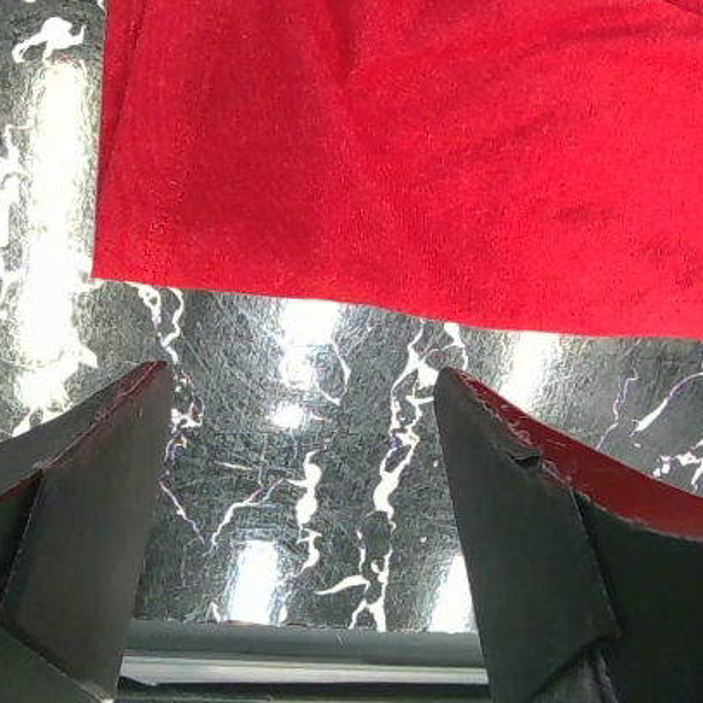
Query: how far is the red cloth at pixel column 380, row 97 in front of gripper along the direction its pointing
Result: About 11.5 cm.
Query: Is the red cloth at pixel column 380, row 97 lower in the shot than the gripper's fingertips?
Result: No.
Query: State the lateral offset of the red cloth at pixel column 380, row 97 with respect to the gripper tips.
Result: From here, 2.4 cm right.
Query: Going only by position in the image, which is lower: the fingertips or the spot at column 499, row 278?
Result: The fingertips are lower in the image.
